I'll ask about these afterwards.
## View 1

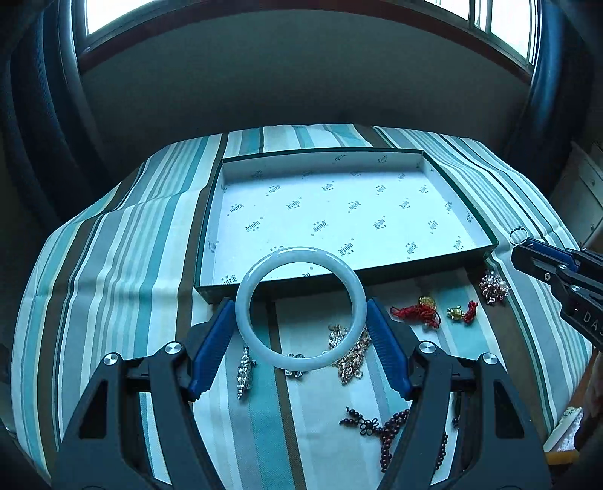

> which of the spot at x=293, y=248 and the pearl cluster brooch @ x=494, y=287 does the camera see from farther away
The pearl cluster brooch @ x=494, y=287.
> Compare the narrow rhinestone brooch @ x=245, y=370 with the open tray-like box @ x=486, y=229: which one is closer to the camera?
The narrow rhinestone brooch.
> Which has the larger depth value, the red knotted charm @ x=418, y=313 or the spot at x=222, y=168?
The spot at x=222, y=168.
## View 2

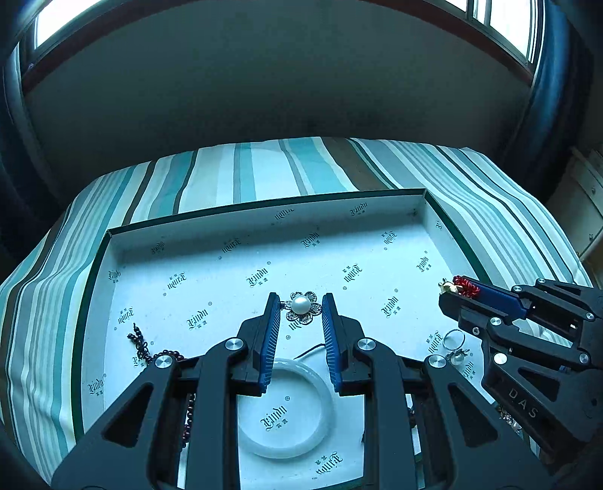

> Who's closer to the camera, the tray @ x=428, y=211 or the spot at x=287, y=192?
The tray @ x=428, y=211.
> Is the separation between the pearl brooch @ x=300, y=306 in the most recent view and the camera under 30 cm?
Yes.
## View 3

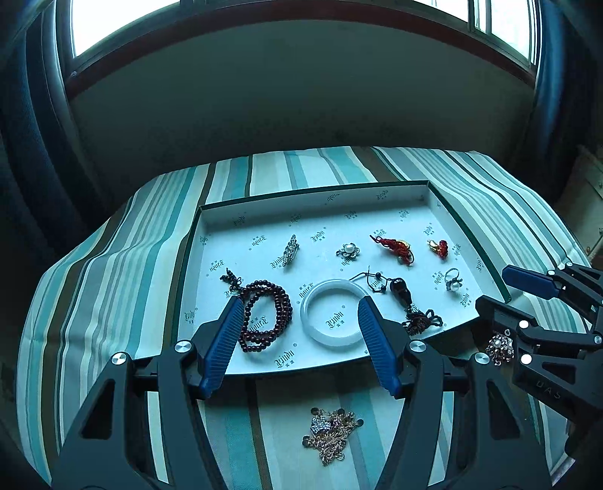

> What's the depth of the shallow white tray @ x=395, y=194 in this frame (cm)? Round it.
About 31 cm.
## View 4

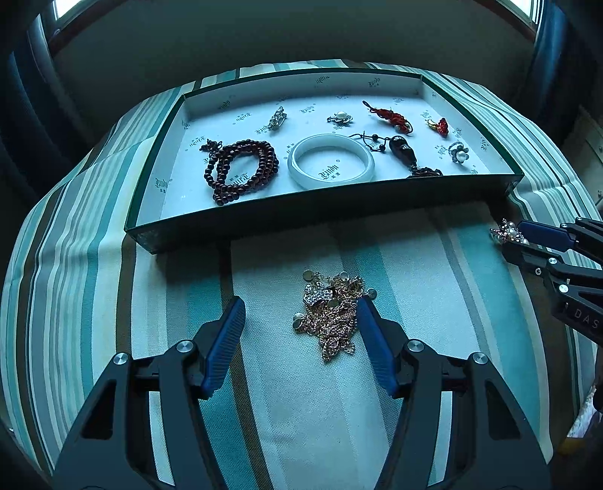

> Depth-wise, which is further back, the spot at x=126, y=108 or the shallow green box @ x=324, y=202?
The spot at x=126, y=108.
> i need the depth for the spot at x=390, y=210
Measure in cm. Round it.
About 15 cm.
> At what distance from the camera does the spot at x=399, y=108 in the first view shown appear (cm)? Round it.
About 68 cm.
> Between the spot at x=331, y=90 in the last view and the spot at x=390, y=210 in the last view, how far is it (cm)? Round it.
About 20 cm.
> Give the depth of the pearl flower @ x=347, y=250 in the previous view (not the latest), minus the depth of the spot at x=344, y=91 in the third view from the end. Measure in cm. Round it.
-26 cm.
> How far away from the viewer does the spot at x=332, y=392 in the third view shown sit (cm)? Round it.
About 16 cm.
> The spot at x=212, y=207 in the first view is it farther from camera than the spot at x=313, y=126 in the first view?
No.
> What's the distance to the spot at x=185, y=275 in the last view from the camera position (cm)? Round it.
About 14 cm.
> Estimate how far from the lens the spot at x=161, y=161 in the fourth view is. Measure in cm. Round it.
About 17 cm.
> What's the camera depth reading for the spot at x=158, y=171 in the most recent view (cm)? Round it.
About 17 cm.
